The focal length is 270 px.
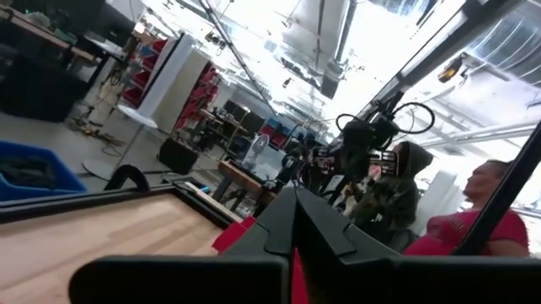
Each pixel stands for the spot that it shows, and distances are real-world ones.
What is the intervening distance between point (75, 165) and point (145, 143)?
6.269 feet

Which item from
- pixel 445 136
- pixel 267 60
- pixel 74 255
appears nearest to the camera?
pixel 74 255

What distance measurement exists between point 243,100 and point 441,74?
3.525 m

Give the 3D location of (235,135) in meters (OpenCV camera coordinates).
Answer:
(-0.741, -0.378, 5.511)

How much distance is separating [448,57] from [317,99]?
3.472m

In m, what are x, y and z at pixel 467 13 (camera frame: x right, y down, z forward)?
(1.150, -0.832, 1.591)

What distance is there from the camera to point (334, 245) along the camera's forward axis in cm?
6.3

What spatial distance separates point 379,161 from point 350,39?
3848 mm

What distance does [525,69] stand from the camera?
2.201 m

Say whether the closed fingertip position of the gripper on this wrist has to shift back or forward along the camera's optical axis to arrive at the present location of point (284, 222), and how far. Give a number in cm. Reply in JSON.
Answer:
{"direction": "back", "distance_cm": 3.5}

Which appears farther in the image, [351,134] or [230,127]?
[230,127]

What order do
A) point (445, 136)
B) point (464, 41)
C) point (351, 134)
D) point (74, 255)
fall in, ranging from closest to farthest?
1. point (74, 255)
2. point (351, 134)
3. point (464, 41)
4. point (445, 136)

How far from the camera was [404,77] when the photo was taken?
2.720 meters

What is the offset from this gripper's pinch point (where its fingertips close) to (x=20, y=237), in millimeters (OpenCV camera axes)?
(-335, 89, 240)

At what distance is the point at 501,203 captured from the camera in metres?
0.661

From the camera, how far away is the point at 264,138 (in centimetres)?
209.1

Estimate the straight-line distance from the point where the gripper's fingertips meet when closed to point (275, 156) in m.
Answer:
1.981

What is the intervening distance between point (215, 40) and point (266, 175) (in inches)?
173.14

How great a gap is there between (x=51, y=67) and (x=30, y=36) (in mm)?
359

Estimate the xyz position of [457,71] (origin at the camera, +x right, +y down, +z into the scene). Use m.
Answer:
(2.248, -1.007, 3.283)

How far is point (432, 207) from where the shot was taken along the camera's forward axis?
4.907m

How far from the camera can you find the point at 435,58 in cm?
215.8

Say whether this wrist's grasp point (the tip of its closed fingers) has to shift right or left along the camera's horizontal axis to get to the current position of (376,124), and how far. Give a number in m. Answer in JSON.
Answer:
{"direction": "right", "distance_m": 0.229}

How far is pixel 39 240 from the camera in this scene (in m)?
0.362

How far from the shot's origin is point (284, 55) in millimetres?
5531

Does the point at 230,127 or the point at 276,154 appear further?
the point at 230,127

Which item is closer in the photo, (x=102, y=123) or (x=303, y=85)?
(x=102, y=123)
